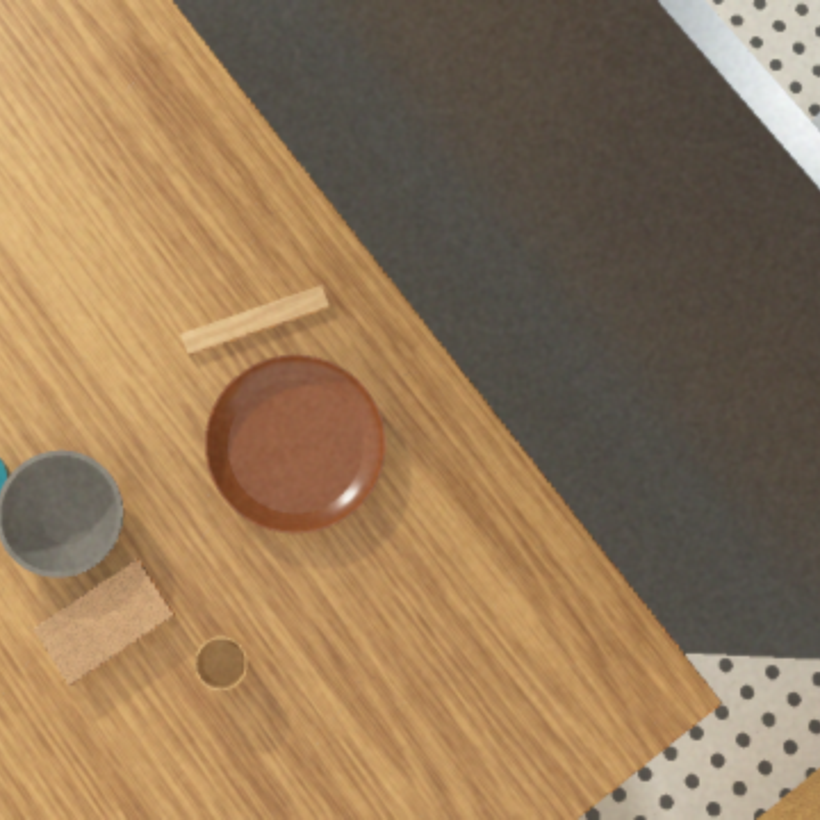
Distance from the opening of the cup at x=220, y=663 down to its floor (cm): 3
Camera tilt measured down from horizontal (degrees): 78
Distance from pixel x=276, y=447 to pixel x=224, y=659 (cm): 20
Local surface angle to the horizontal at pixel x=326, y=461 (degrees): 0
